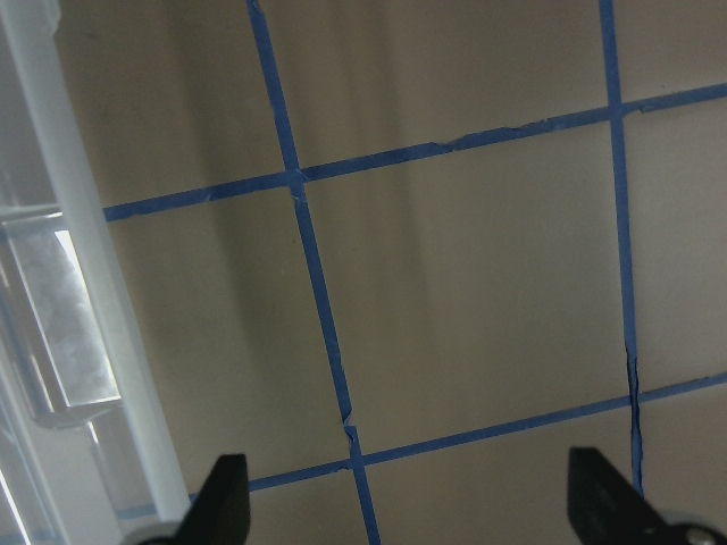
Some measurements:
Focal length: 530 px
Report the depth value at the spot at (105, 209).
=> around 0.370 metres
is the spot at (149, 244) behind the spot at (704, 400) depth-wise
(yes/no)
=> no
Kindly provide the distance between the spot at (105, 209) and the spot at (16, 242).
=> around 0.067 metres
How far into the scene is the spot at (207, 402), counting from the camera?
=> around 0.415 metres
What's the range from the camera to the spot at (560, 375)?
=> around 0.436 metres
